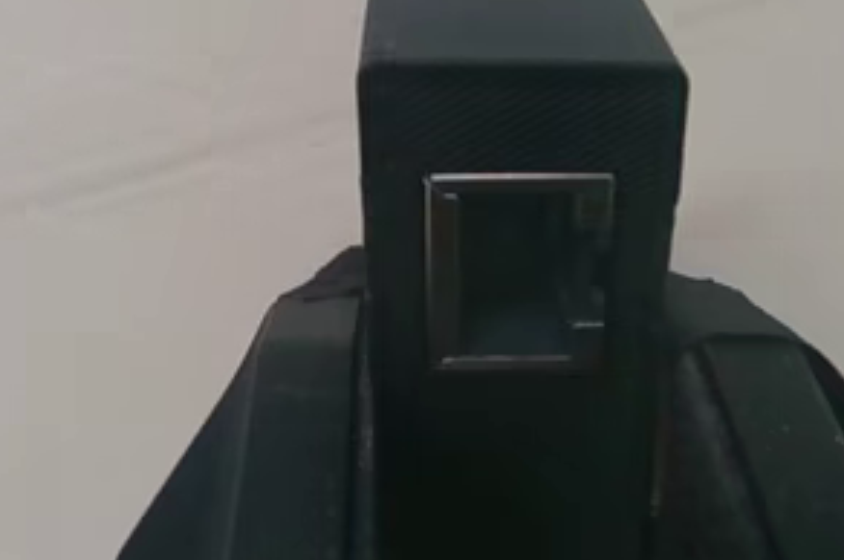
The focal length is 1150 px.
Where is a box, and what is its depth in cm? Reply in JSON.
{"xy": [521, 165], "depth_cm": 7.2}
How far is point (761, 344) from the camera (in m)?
0.075
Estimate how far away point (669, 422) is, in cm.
7.8
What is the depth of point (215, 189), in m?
0.192
